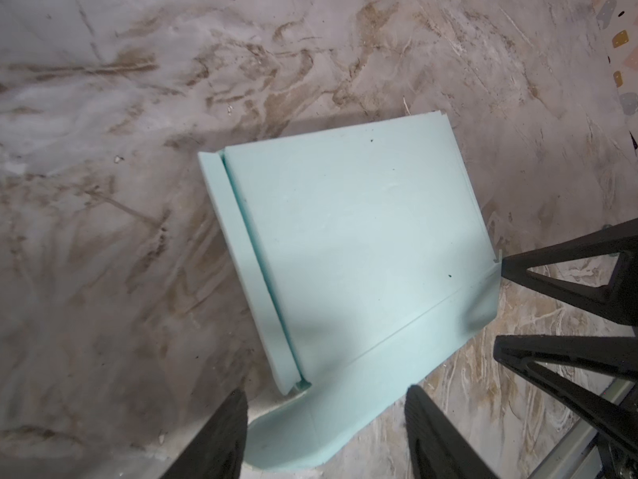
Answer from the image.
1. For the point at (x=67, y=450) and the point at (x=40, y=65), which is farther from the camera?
point at (x=40, y=65)
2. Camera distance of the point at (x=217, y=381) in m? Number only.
0.137
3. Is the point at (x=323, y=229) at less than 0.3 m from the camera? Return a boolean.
true
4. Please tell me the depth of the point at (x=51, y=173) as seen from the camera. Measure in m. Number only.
0.126
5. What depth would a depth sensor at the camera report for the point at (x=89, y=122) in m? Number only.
0.136
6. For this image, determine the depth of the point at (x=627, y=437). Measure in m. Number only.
0.114
